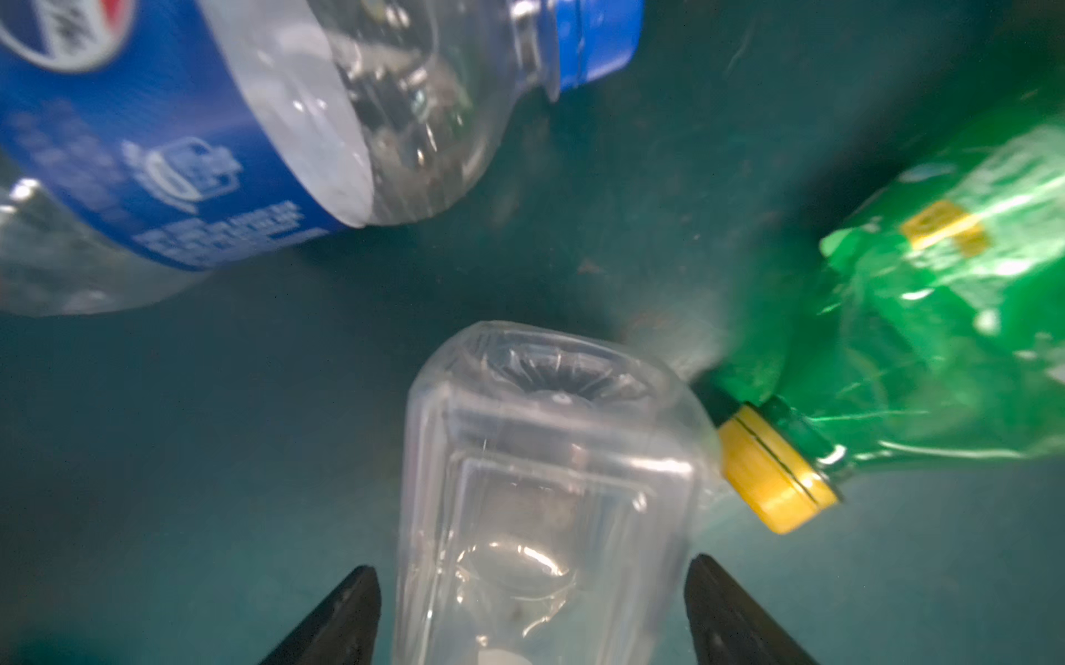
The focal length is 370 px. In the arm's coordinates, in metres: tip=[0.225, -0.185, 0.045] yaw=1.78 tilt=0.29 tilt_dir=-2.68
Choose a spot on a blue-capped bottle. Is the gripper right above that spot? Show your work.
Blue-capped bottle: pixel (212, 132)
Where the gripper would land: (531, 487)
Offset right in the picture ≈ -0.050 m
Offset up in the picture ≈ 0.089 m
Picture right, in the arm's axes = (cos(yaw), sin(yaw)) = (cos(1.78), sin(1.78)) = (-0.208, 0.978)
Picture up, in the arm's axes = (-sin(yaw), cos(yaw)) = (-0.978, -0.208)
Move = offset right × picture right + offset up × picture up = -0.050 × (-0.208, 0.978) + 0.089 × (-0.978, -0.208) = (-0.077, -0.067) m
Target = tip + move = (0.225, -0.185) + (-0.077, -0.067) = (0.148, -0.252) m
Distance to move = √((-0.077)² + (-0.067)²) = 0.102 m
Lined up (within 0.02 m)? 0.102 ≥ 0.02, so no
